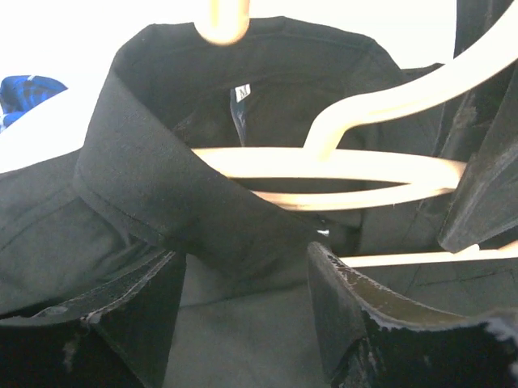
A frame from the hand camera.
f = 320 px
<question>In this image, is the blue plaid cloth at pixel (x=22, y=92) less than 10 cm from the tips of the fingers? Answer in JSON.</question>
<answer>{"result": false}</answer>
